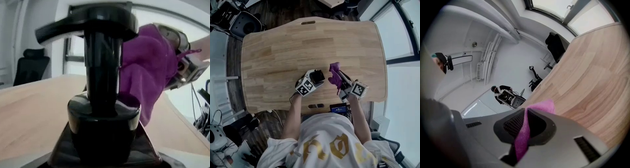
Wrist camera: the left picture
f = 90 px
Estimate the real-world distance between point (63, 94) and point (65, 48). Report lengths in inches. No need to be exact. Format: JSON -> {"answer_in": 52}
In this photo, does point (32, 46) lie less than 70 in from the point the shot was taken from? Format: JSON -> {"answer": true}
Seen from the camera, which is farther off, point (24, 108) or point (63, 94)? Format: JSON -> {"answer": "point (63, 94)"}
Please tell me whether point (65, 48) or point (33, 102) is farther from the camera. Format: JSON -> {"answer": "point (65, 48)"}
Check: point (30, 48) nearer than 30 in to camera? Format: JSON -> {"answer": false}
